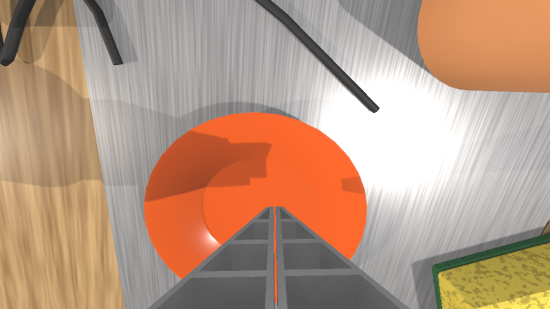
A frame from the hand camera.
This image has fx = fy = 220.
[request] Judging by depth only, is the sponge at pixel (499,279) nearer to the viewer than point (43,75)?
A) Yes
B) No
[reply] B)
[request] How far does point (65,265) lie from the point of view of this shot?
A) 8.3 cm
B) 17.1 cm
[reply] B)
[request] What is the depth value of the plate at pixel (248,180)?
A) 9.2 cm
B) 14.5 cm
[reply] B)
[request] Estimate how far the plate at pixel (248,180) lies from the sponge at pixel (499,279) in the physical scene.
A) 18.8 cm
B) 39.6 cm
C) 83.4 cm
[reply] A)
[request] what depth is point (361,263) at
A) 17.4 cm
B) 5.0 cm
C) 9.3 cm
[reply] A)
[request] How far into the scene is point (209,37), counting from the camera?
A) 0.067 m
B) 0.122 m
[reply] B)
